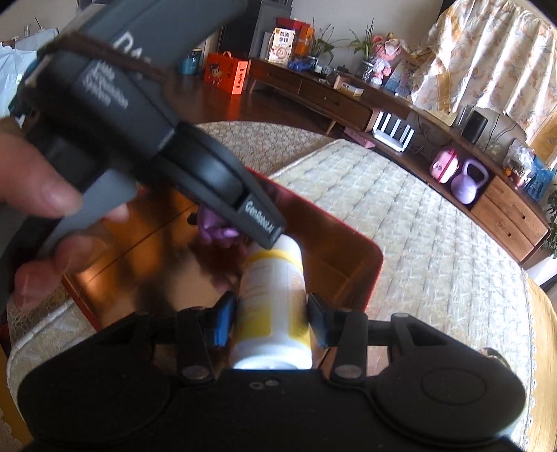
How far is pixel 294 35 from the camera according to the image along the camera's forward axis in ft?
5.443

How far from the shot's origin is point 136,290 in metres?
0.189

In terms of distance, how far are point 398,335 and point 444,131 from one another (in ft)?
5.322

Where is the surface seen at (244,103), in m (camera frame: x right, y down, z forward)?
(-0.226, -1.057, 1.846)

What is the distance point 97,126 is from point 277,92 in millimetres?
2459

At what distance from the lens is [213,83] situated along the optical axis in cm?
204.0

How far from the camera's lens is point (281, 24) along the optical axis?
1.645 meters

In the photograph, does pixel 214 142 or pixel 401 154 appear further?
pixel 401 154

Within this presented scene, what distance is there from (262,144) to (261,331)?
0.372m

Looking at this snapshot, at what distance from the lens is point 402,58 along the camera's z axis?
4.338ft

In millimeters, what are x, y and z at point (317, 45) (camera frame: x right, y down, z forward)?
(360, -1577, 1683)

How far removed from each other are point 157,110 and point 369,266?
0.634 ft

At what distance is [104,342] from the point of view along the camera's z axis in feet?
0.214

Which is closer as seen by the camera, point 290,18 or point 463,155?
point 463,155

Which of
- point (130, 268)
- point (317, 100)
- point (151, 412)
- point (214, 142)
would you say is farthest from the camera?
point (317, 100)

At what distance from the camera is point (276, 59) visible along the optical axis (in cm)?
176.3

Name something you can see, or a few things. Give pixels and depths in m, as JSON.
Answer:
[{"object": "yellow label", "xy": [274, 298], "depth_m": 0.117}]

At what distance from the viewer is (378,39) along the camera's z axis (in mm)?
1329
